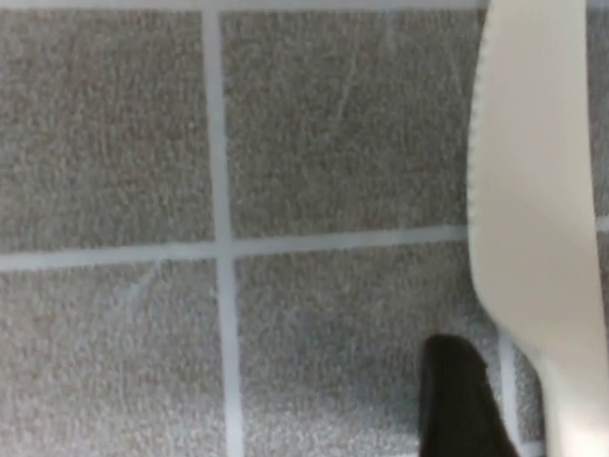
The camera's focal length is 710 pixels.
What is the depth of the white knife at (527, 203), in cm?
11.9
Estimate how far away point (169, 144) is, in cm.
11.3
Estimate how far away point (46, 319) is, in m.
0.111
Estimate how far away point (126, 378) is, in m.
0.113
